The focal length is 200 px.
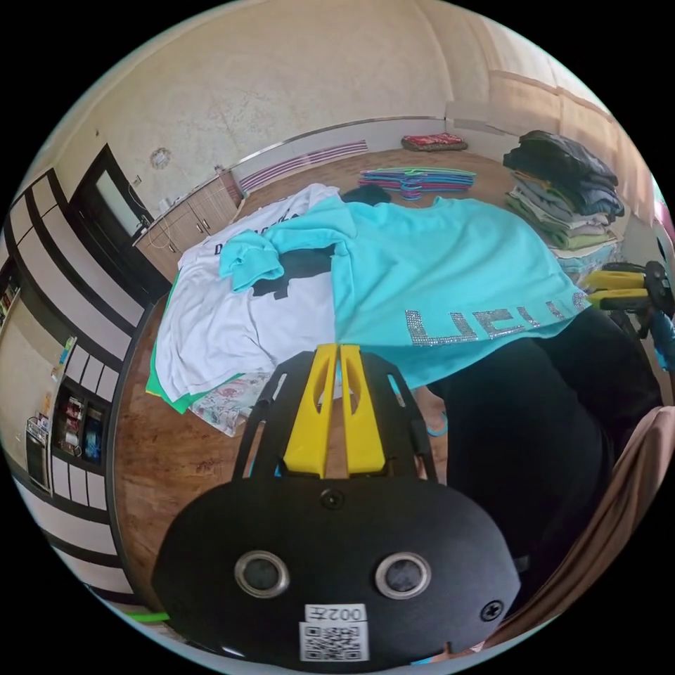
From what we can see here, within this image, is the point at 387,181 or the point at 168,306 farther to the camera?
the point at 387,181

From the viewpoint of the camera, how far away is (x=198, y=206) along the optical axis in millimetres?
1297

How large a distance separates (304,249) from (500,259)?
0.431m

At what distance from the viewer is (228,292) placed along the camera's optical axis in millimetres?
361

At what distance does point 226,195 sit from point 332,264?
6.004 ft

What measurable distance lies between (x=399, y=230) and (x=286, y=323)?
1.272 ft

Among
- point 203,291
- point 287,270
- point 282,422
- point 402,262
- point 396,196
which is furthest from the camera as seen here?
point 396,196

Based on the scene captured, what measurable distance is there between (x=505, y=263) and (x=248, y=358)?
1.860ft

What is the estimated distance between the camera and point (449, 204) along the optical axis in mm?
478

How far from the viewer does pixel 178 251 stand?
155.4 centimetres

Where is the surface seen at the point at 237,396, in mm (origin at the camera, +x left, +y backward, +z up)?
(290, -506, -153)

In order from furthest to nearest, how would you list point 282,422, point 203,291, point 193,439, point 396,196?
point 193,439 → point 396,196 → point 203,291 → point 282,422

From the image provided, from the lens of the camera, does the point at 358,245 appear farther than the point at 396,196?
No

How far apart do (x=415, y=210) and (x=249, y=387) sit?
0.682 metres

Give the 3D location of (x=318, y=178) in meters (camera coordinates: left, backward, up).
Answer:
(0.154, -1.168, 1.218)

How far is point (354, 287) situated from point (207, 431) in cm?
127.3

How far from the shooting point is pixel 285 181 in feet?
4.765

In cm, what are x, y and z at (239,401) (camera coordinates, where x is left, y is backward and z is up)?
(30.1, -53.7, -17.7)

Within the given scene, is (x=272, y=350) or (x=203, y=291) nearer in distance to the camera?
(x=272, y=350)

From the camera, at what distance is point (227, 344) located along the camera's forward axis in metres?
0.352

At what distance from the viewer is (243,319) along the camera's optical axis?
14.05 inches

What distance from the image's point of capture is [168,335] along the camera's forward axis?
38.7 centimetres

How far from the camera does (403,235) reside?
0.459 meters
